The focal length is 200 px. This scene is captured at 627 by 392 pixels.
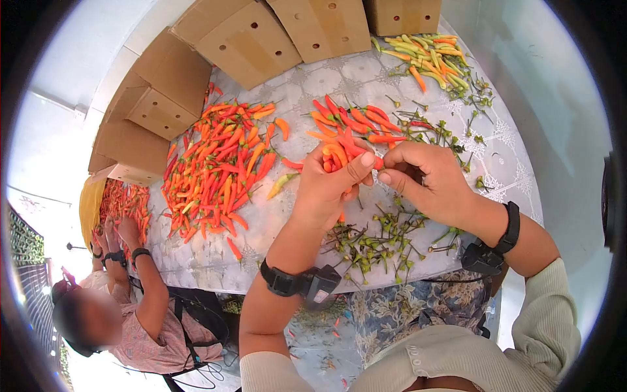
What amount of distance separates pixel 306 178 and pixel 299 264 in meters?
0.106

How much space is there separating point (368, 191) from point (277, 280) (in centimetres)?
17.6

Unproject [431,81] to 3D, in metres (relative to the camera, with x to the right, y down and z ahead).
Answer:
(0.213, -0.218, 0.267)

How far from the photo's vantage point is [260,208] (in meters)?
0.339

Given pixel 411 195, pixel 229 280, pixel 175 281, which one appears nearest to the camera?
pixel 411 195

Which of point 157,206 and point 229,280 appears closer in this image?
point 229,280

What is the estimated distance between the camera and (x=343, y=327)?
918mm

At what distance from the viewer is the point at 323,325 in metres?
0.957

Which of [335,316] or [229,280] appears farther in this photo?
[335,316]

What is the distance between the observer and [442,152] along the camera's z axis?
6.49 inches

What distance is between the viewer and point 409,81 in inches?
11.09

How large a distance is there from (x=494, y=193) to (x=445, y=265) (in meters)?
0.137

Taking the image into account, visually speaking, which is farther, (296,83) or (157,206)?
(157,206)

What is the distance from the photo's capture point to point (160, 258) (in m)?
0.434

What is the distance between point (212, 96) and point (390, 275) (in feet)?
2.000

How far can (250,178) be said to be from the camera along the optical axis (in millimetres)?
347

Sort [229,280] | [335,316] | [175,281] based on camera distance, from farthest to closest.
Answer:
[335,316], [175,281], [229,280]

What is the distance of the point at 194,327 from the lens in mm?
530

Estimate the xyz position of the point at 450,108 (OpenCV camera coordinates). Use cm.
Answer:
(23.1, -15.8, 25.1)

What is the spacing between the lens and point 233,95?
0.426m

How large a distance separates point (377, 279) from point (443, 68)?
38.4 cm

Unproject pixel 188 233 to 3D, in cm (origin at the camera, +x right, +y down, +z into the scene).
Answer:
(-28.0, 7.0, 38.4)

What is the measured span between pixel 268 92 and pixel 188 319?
76.6 cm
